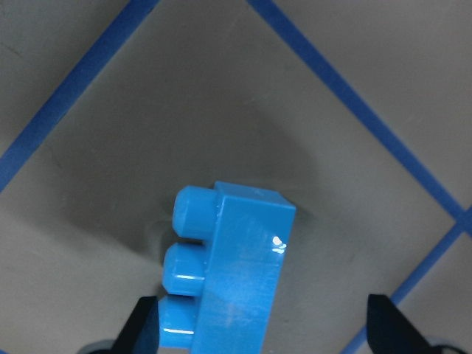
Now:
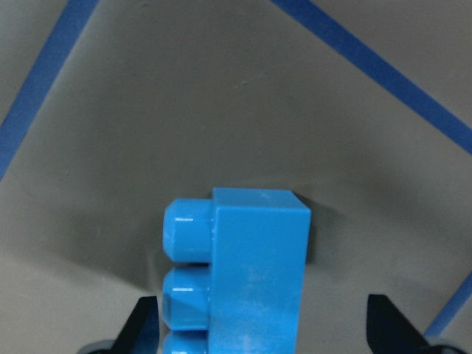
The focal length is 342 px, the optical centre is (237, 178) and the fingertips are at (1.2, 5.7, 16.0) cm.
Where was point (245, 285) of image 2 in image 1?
[237, 261]
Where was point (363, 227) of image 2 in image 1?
[329, 228]
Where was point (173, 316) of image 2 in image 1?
[173, 282]
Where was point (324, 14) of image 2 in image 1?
[322, 56]
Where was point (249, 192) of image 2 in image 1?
[245, 188]
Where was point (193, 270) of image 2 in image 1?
[193, 246]
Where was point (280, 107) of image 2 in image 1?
[278, 124]
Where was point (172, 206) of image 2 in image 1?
[183, 190]
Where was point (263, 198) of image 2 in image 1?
[257, 194]
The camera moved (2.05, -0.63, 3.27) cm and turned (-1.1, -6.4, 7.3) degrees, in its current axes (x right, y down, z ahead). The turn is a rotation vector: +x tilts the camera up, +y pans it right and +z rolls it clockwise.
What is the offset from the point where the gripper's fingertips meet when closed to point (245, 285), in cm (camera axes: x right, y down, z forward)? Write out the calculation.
Match in image 1: (237, 261)
Lens distortion: small
Corrected for the turn = (237, 261) rotated by (1.1, 6.4, -7.3) degrees = (285, 252)
Parallax in x = 285 - 245 = 40 px
Pixels from centre = 285 - 237 = 48 px
Depth = (focal length · move right - pixels from centre · move ahead) / parallax = (342 · 2.05 - 48 · 3.27) / 40 = (701.1 - 156.96) / 40 = 544.14 / 40 = 13.6 cm
Right of the camera = (x - centre x) · depth / focal length = (245 - 237) · 13.6 / 342 = 0.3 cm
Down from the camera = (y - centre y) · depth / focal length = (285 - 178) · 13.6 / 342 = 4.3 cm
From the fingertips = (right, down, depth) - fingertips = (0.3, 4.3, 13.6) - (1.2, 5.7, 16.0) = (-0.9, -1.4, -2.4) cm
Between the fingers? maybe
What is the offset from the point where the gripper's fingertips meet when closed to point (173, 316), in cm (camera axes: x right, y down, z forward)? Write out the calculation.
Match in image 1: (173, 282)
Lens distortion: small
Corrected for the turn = (173, 282) rotated by (1.1, 6.4, -7.3) degrees = (225, 278)
Parallax in x = 225 - 173 = 52 px
Pixels from centre = 225 - 237 = -12 px
Depth = (focal length · move right - pixels from centre · move ahead) / parallax = (342 · 2.05 - (-12) · 3.27) / 52 = (701.1 - (-39.24)) / 52 = 740.34 / 52 = 14.2 cm
Right of the camera = (x - centre x) · depth / focal length = (173 - 237) · 14.2 / 342 = -2.7 cm
Down from the camera = (y - centre y) · depth / focal length = (316 - 178) · 14.2 / 342 = 5.7 cm
From the fingertips = (right, down, depth) - fingertips = (-2.7, 5.7, 14.2) - (1.2, 5.7, 16.0) = (-3.9, 0.0, -1.8) cm
Between the fingers? maybe
